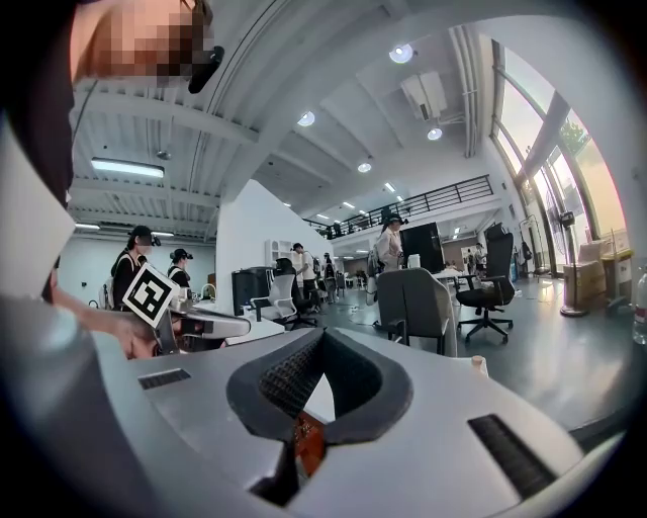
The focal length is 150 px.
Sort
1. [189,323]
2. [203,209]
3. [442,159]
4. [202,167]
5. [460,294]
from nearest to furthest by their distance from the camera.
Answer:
[189,323] → [460,294] → [202,167] → [203,209] → [442,159]

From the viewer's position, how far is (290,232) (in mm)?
4672

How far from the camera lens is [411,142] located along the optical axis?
4977 millimetres

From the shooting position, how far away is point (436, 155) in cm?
462.1

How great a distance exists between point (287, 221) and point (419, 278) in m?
4.464

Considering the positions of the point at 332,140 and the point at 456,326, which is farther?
the point at 332,140

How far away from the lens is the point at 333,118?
435.9 centimetres

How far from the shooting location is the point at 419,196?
5303mm

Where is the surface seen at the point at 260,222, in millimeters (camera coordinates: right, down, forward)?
(-1732, -825, 3840)

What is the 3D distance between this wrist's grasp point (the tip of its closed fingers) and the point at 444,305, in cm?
92.0

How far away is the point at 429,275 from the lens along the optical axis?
70.7 centimetres

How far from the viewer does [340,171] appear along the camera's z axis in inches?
292.47

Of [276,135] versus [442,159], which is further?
[442,159]

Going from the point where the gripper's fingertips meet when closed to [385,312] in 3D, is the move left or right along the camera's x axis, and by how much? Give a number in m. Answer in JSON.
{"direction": "right", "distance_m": 0.400}

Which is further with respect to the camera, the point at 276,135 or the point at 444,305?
the point at 276,135

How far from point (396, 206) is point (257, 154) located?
602.1cm

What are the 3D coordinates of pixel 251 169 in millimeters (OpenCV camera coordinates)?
(-1067, -1205, 1911)

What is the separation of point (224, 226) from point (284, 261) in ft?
4.928

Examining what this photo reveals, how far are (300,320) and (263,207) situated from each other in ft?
10.539

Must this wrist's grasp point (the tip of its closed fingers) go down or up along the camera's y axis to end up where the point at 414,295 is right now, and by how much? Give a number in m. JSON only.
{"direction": "down", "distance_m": 0.188}

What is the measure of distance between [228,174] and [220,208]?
71.3cm

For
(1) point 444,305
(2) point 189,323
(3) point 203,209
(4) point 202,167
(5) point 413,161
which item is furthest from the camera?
(5) point 413,161

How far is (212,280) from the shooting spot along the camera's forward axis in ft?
9.626

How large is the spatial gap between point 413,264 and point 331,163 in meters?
7.227

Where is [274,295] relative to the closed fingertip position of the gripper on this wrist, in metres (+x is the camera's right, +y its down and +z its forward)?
(-0.746, 0.585, 2.044)

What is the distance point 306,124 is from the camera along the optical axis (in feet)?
11.652

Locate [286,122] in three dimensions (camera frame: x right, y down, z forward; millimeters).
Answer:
(-401, -1350, 1272)
